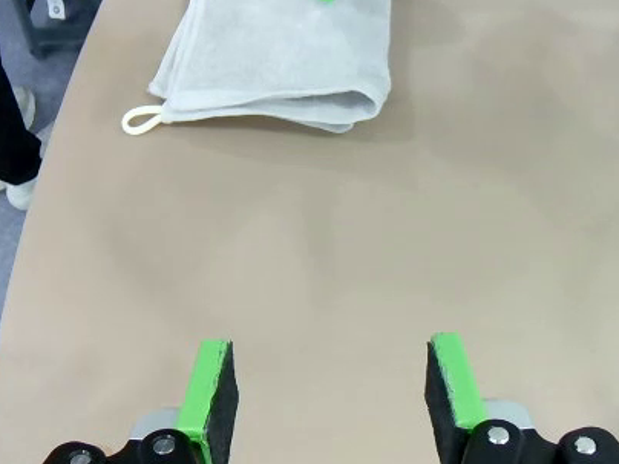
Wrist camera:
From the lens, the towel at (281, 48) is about 18 inches away.
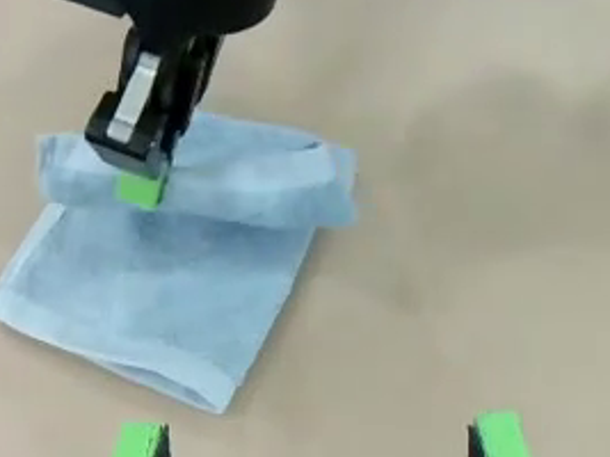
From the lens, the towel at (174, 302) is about 19 inches away.
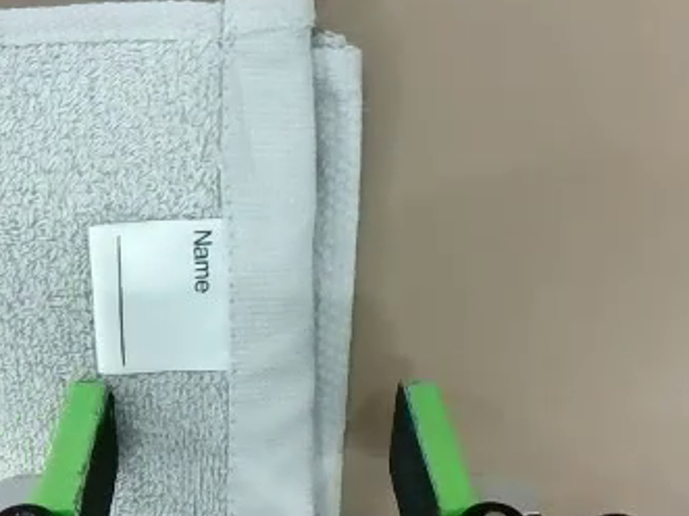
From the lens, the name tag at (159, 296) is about 6 inches away.
